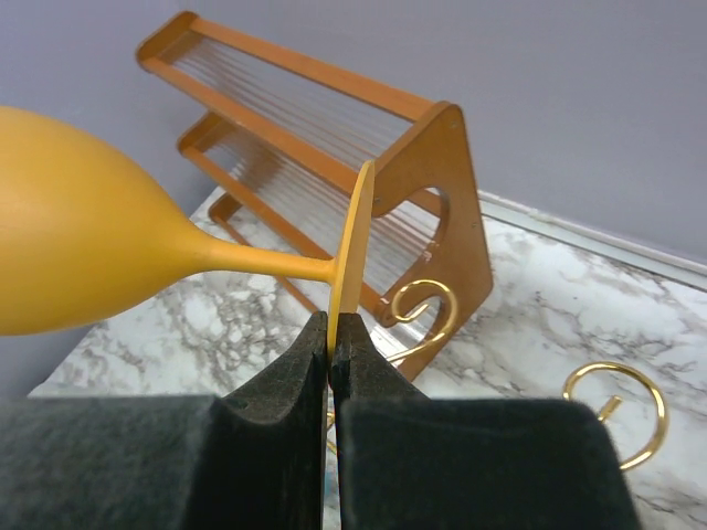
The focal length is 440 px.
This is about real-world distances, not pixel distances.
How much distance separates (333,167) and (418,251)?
11.94 inches

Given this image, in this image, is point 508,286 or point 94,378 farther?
point 94,378

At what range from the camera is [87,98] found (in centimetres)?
69.6

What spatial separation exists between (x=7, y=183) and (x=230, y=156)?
26.28 inches

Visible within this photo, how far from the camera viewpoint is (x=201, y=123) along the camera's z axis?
696mm

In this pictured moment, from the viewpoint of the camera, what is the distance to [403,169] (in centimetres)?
32.2

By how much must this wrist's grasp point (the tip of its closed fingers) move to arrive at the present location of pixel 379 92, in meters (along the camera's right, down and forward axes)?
(0.027, -0.170, 0.228)

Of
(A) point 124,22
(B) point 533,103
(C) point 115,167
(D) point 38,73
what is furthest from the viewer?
(A) point 124,22

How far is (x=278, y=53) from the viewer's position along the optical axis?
0.479m

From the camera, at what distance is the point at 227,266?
0.462ft

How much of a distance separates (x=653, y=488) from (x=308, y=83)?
1.703 feet

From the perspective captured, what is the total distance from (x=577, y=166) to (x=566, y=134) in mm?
48

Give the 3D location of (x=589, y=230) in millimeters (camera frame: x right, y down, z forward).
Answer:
(304, -48, 562)

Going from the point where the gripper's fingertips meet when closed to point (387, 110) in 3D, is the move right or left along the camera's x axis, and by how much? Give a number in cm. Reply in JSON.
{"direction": "right", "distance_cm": 3.4}

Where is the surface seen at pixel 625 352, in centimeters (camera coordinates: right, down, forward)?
(29.7, 9.4, 47.3)

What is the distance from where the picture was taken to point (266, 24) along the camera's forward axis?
655 millimetres

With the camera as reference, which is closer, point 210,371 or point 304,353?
point 304,353

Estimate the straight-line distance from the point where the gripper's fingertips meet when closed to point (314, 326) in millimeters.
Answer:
23

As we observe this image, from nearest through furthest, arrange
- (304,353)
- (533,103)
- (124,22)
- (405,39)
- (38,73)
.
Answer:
(304,353), (533,103), (405,39), (38,73), (124,22)

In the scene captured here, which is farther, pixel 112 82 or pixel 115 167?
pixel 112 82

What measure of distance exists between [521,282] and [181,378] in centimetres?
51.5

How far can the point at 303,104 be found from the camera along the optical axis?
49.3 cm

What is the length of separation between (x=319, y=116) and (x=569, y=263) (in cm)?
35.7

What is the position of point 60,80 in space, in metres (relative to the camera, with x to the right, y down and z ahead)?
(-0.454, -0.287, 0.659)

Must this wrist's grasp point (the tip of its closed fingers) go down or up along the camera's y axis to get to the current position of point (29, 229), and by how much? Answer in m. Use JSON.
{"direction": "up", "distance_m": 0.029}

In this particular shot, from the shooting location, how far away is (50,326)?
0.133 m

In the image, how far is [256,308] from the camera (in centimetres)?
68.4
